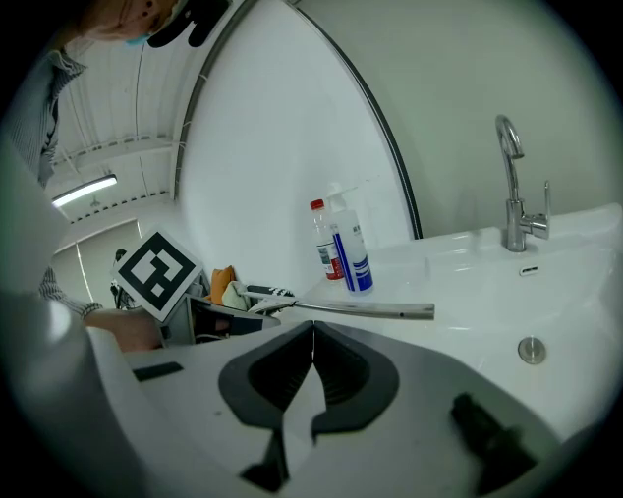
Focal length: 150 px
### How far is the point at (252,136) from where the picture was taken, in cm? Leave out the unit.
64.2

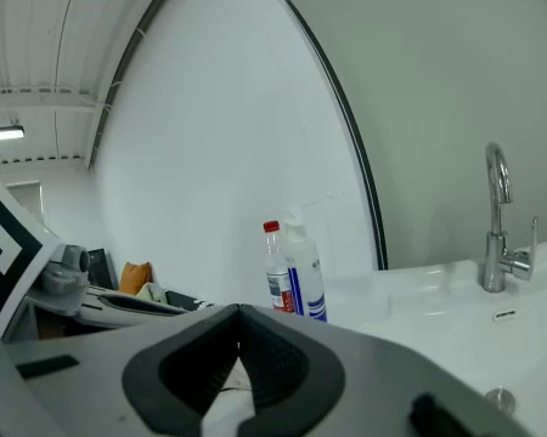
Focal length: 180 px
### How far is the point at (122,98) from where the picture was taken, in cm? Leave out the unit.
125.9

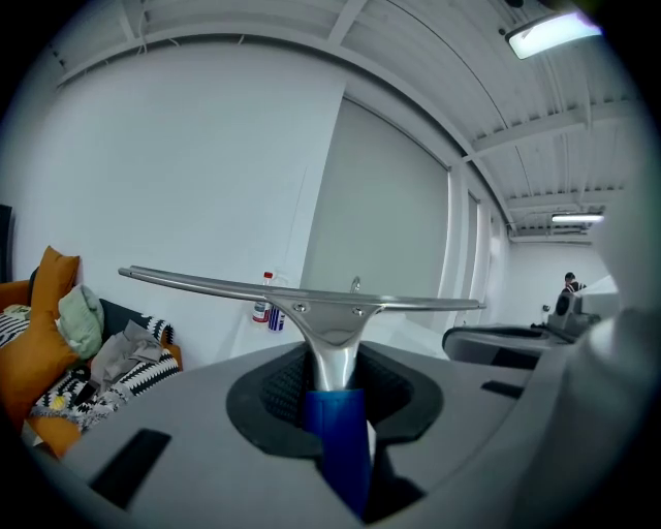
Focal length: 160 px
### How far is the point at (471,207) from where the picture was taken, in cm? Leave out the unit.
185.9

